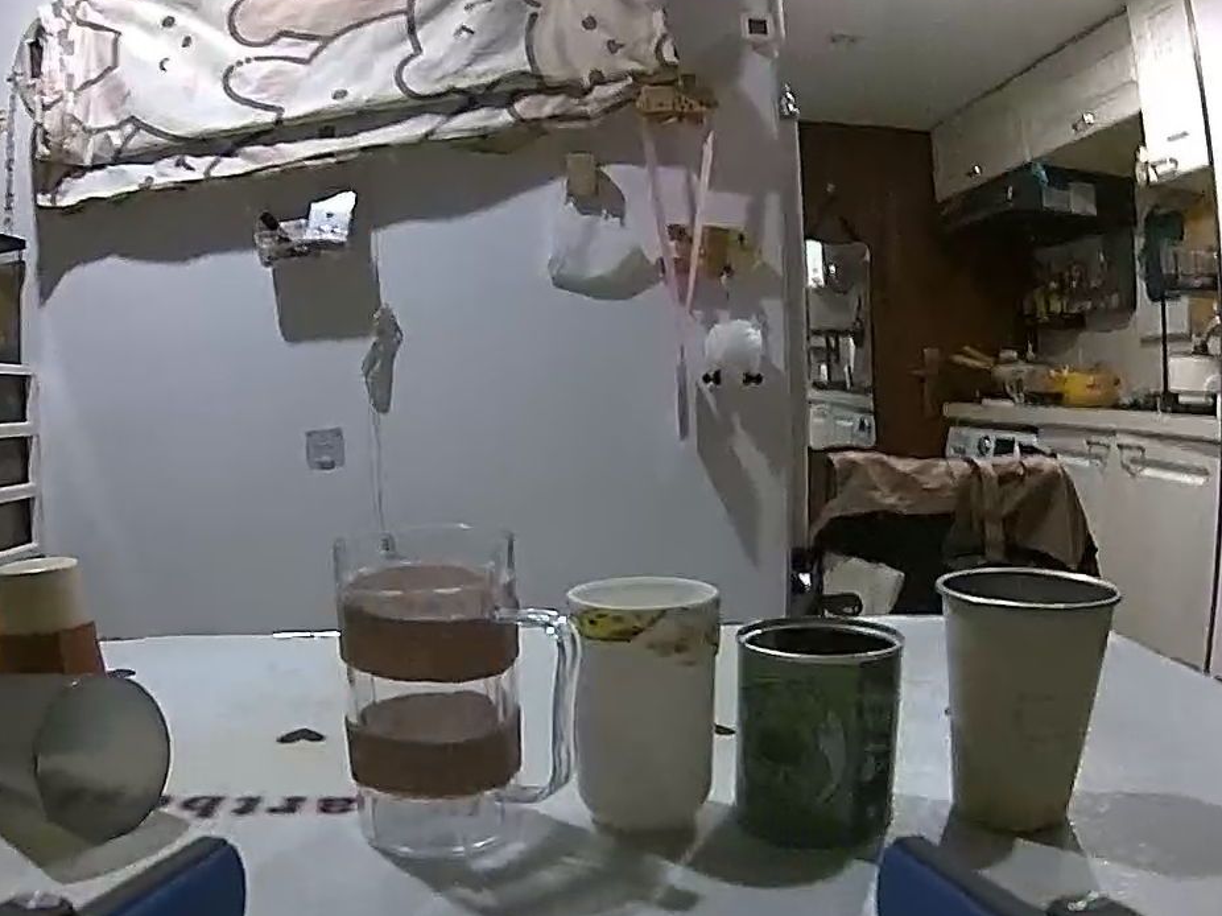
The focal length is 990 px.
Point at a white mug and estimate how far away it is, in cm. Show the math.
Location: (644, 704)
Edges: (573, 706), (714, 706)
Apparent size = 714 - 573 = 141 px
Actual size ≈ 5.7 cm
Depth = focal length × actual size / apparent size = 990 × 5.7 / 141 = 40.0 cm
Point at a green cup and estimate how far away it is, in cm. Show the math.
Location: (820, 730)
Edges: (739, 730), (896, 738)
Apparent size = √((896 - 739)² + (738 - 730)²) = 157 px
Actual size ≈ 6.5 cm
Depth = focal length × actual size / apparent size = 990 × 6.5 / 157 = 41.0 cm
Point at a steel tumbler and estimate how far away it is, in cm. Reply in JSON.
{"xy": [1024, 697], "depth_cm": 36.7}
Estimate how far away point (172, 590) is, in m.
1.37
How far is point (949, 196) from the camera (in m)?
3.13
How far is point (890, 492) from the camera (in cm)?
131.0
